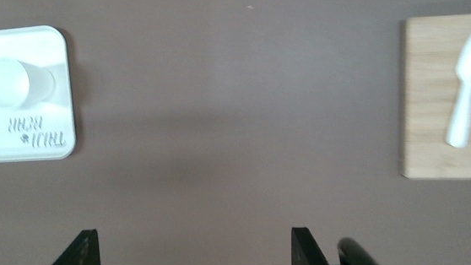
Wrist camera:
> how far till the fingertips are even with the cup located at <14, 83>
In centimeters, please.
about 32.2 centimeters
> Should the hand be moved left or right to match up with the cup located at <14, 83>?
left
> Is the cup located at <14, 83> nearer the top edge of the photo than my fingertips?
yes
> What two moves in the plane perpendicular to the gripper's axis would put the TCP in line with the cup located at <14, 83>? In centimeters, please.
left by 28.1 centimeters, up by 6.8 centimeters
